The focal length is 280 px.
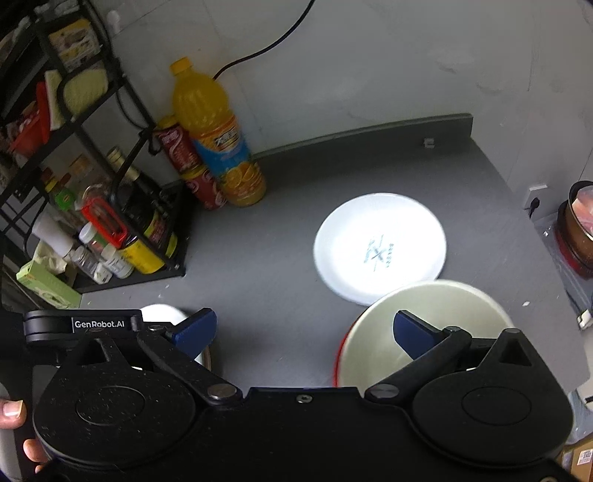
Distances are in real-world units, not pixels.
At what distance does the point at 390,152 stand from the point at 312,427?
1.444ft

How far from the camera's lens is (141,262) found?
14.82 inches

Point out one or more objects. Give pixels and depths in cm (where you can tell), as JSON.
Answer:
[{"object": "black rack", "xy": [137, 102], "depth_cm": 34.3}, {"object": "pot", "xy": [578, 230]}, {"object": "cream bowl", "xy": [457, 304], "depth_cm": 19.8}, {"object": "orange juice bottle", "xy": [219, 136], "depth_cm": 34.8}, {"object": "red bowl", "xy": [339, 365], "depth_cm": 19.5}]

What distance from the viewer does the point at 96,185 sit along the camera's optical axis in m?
0.286

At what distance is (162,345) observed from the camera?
0.248ft

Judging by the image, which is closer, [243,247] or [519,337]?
[519,337]

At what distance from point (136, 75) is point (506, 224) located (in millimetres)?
599

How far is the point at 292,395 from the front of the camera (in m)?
0.057

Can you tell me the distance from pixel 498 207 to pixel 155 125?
55.1 cm

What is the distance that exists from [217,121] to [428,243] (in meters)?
0.319

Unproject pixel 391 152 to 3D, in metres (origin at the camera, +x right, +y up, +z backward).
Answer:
(0.148, 0.156, -0.416)

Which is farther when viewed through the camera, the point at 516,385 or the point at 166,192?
the point at 166,192

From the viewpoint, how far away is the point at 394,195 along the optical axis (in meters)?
0.347

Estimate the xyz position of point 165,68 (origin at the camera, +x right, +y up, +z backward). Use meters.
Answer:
(-0.212, 0.276, -0.319)

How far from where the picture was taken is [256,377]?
0.280 m

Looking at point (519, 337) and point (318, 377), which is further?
point (318, 377)

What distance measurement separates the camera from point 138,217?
34.9 centimetres

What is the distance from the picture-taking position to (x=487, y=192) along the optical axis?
335 millimetres
